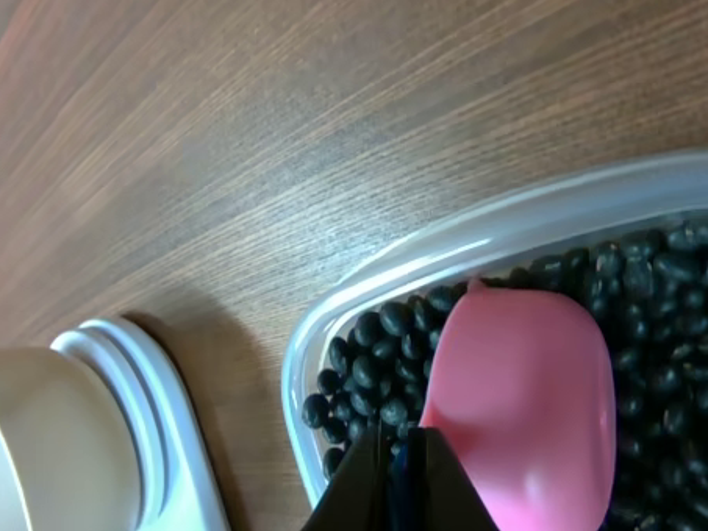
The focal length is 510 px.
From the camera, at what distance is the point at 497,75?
177 mm

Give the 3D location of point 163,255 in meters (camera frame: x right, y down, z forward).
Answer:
(-0.119, -0.006, 0.333)

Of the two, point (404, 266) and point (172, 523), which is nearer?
point (404, 266)

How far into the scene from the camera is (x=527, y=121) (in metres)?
0.173

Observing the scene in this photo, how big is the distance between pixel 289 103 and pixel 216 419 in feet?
0.649

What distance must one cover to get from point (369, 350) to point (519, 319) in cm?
4.8

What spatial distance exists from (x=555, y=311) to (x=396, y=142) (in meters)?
0.108

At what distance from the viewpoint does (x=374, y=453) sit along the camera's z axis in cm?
8.0

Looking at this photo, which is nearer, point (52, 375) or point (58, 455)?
point (58, 455)

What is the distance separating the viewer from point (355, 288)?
143mm

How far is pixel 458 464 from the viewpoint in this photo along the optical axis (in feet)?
0.246

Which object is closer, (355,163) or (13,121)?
(355,163)

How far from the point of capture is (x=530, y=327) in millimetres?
126

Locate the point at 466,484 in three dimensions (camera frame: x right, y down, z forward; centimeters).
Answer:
(1.6, 3.0, 6.9)

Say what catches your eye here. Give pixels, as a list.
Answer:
- pink scoop (518, 402)

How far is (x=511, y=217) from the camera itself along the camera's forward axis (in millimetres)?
111

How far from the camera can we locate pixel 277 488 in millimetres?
295

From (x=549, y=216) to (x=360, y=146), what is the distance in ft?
0.424
